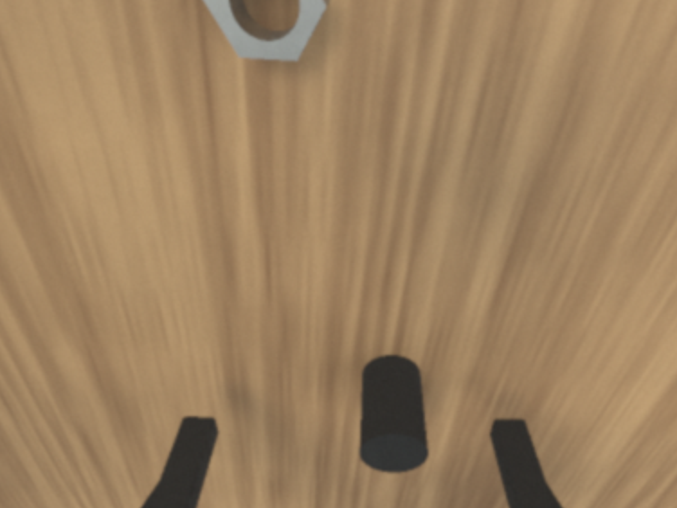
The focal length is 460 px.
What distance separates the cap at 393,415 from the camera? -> I'd say 0.109 metres.
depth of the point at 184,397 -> I'd say 0.141 metres.
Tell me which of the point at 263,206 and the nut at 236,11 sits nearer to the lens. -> It looks like the nut at 236,11 is nearer.
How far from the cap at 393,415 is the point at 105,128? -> I'd say 0.087 metres.
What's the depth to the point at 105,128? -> The point at 105,128 sits about 0.092 metres away.
